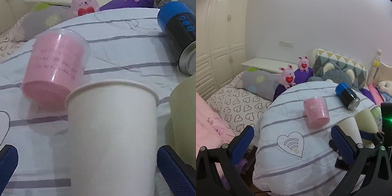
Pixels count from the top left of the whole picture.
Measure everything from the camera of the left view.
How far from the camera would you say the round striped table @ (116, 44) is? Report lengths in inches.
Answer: 9.2 inches
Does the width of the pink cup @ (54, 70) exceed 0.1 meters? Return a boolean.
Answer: false
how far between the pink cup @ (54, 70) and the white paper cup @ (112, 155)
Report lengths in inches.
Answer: 3.7 inches
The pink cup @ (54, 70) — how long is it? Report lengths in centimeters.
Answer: 8.6 centimeters
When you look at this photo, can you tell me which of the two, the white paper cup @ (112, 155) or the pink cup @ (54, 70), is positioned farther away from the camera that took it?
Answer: the pink cup
